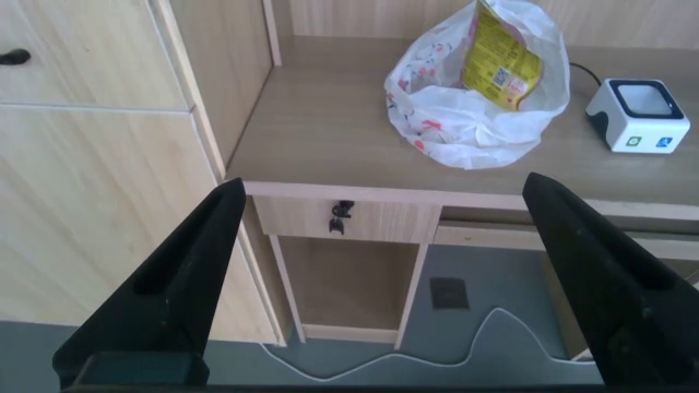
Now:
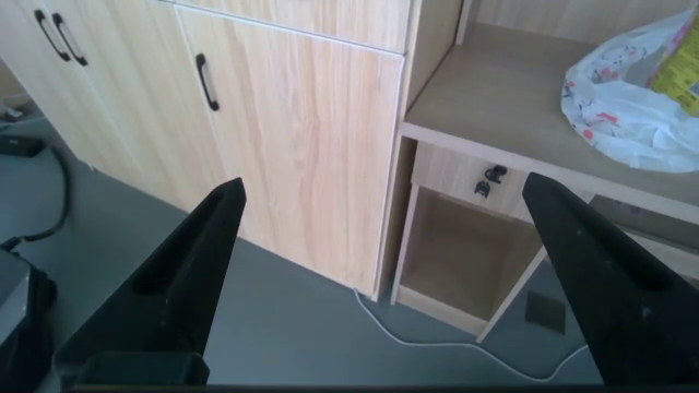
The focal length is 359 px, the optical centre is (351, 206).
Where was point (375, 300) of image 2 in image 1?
[284, 345]
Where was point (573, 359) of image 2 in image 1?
[485, 327]
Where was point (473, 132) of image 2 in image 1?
[306, 172]
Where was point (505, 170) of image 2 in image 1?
[352, 204]
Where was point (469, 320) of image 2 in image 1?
[380, 333]
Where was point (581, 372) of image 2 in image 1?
[491, 341]
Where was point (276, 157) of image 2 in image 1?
[101, 245]
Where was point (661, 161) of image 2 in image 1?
[488, 157]
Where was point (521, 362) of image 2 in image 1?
[439, 353]
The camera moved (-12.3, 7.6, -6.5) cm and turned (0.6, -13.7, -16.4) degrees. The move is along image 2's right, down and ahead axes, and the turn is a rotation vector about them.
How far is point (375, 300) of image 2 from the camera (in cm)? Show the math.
Same point in image 1: (284, 345)
Lens distortion: small
Without the rotation = (284, 345) rotated by (-0.6, 13.7, 16.4) degrees = (333, 333)
Parallax in x = 333 - 375 = -42 px
Pixels from centre = 333 - 351 = -18 px
Depth = (focal length * move right - pixels from centre * move ahead) / parallax = (359 * (-12.3) - (-18) * (-6.5)) / (-42) = (-4415.7 - 117) / (-42) = -4532.7 / (-42) = 107.9 cm
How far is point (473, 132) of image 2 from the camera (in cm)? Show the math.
Same point in image 1: (306, 172)
Lens distortion: small
Without the rotation = (306, 172) rotated by (-0.6, 13.7, 16.4) degrees = (402, 177)
Parallax in x = 402 - 473 = -71 px
Pixels from centre = 402 - 351 = 51 px
Depth = (focal length * move right - pixels from centre * move ahead) / parallax = (359 * (-12.3) - 51 * (-6.5)) / (-71) = (-4415.7 - (-331.5)) / (-71) = -4084.2 / (-71) = 57.5 cm
